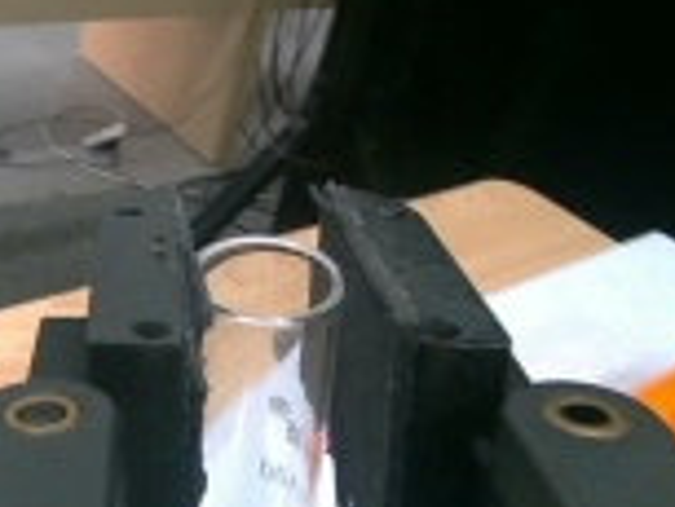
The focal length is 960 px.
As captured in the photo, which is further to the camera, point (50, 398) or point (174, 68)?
point (174, 68)

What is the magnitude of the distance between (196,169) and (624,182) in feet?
2.913

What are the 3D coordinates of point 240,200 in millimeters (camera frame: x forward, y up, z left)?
(1580, 87, 164)

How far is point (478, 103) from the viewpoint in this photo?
1.473 metres

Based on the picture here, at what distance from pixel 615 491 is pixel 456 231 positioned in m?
0.518

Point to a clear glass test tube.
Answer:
(253, 478)

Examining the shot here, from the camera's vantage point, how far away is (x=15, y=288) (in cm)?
146.3

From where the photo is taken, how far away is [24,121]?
6.356 feet

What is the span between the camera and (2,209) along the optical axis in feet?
5.370

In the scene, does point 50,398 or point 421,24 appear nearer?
point 50,398

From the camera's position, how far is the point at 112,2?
1.626 m

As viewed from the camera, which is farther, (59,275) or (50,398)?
(59,275)

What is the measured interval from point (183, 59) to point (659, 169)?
1.009 meters

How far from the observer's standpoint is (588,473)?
70 mm

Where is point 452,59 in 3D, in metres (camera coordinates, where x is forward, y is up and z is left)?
(1.454, 0.283, -0.159)

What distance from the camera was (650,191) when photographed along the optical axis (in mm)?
1292

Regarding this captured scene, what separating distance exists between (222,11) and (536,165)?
2.332 ft

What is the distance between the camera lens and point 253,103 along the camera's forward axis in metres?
1.898
